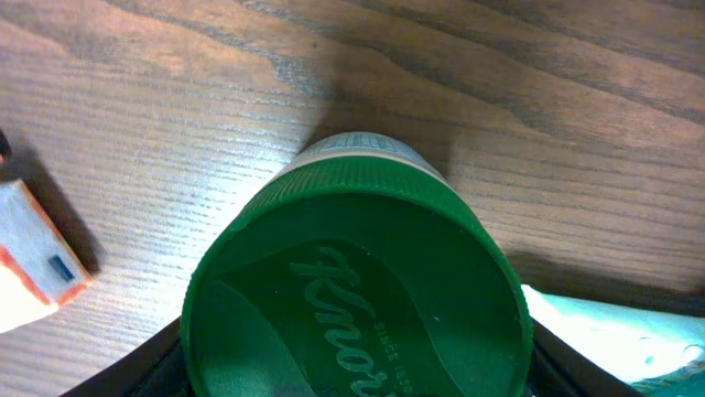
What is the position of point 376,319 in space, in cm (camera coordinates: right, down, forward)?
(0.5, 2.2, 6.5)

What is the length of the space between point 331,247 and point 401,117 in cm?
8.8

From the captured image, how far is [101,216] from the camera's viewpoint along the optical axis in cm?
15.2

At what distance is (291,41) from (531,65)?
0.089 metres

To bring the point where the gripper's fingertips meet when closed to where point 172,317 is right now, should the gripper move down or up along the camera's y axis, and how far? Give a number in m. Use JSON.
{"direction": "down", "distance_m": 0.021}

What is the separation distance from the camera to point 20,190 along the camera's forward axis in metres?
0.143

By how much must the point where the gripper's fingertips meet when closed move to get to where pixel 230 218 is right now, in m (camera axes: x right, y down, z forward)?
(-0.050, -0.026, 0.055)

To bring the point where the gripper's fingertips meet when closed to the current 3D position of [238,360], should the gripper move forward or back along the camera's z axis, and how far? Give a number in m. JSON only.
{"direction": "back", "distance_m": 0.028}

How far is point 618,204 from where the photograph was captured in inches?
5.61

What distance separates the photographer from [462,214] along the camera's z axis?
0.064 m

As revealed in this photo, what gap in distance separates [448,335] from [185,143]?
0.405 feet

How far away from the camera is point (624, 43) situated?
0.127 metres

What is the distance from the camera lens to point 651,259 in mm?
148

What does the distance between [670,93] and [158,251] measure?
0.213 m

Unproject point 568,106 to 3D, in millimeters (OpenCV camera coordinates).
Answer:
(83, -34, 134)

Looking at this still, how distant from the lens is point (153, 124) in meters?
0.141

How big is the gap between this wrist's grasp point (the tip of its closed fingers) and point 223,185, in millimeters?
83

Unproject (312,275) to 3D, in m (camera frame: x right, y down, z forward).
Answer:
(-0.007, 0.014, 0.063)

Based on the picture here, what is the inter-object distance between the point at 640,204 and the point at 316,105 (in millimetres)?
135

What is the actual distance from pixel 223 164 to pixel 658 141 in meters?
0.170

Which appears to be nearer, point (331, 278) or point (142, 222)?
point (331, 278)

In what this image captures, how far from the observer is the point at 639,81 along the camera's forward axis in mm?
130

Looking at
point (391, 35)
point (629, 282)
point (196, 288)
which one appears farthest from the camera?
point (629, 282)

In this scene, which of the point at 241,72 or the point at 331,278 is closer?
the point at 331,278

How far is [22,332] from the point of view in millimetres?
169

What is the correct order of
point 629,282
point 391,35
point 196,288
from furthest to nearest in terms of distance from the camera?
1. point 629,282
2. point 391,35
3. point 196,288

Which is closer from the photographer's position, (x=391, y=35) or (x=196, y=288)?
(x=196, y=288)
